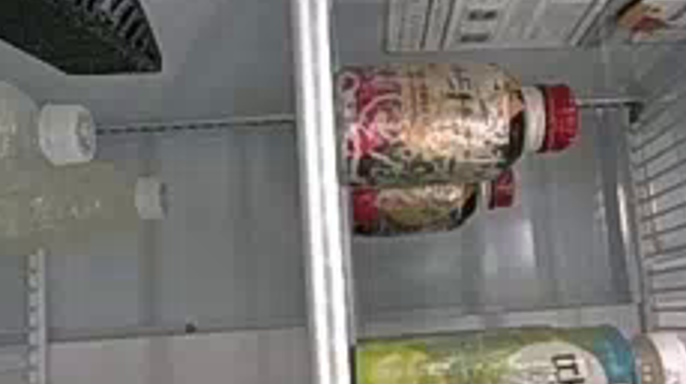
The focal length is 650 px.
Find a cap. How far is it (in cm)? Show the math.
Location: (64, 121)
Edge pixels: (67, 106), (67, 163)
Apparent size = 163 - 106 = 57 px
True size ~ 2.9 cm
Distance = focal length * true size / apparent size = 650 * 2.9 / 57 = 33.1 cm
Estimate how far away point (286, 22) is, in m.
0.41
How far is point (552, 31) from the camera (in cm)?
44.9
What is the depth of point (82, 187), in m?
0.44
